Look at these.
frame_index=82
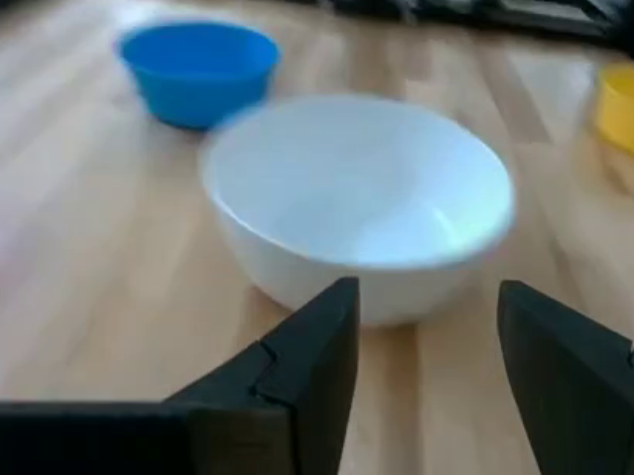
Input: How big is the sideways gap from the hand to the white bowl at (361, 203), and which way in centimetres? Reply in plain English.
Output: That's 2.8 cm left.
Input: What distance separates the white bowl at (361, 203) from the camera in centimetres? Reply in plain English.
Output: About 32.6 cm.
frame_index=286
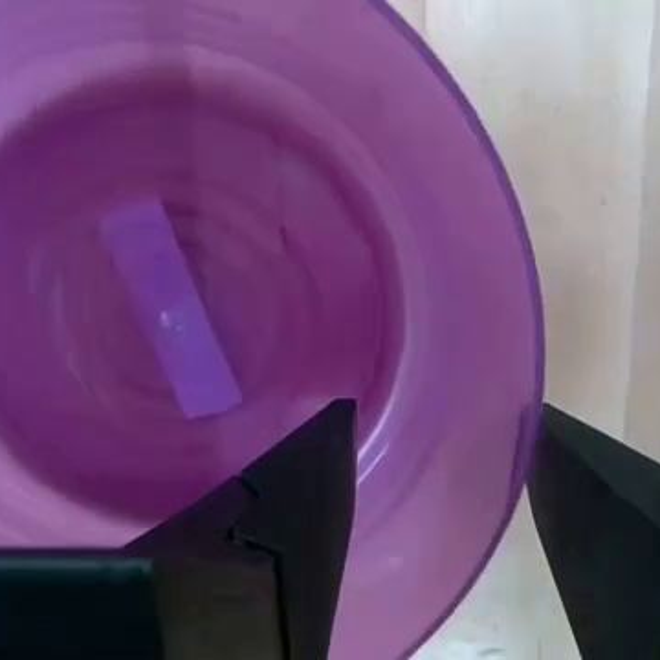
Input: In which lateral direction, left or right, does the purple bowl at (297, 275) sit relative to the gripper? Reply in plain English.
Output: From what I can see, left.
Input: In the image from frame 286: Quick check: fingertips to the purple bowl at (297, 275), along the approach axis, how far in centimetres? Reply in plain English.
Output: Something like 2.3 cm.
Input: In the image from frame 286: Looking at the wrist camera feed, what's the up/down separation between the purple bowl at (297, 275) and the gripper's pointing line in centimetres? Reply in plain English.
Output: Shift 2.5 cm up to line up.
